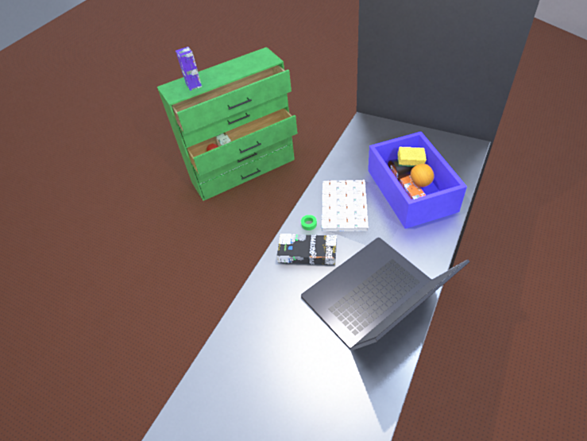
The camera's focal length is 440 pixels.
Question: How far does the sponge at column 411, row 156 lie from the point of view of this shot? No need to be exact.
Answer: 1.5 meters.

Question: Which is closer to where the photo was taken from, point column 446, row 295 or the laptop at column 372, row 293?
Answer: The laptop at column 372, row 293.

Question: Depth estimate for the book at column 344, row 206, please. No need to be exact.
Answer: 1.5 meters.

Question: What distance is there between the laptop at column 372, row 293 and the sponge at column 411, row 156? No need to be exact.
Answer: 0.5 meters.

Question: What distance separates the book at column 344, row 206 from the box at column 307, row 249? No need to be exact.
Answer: 0.2 meters.

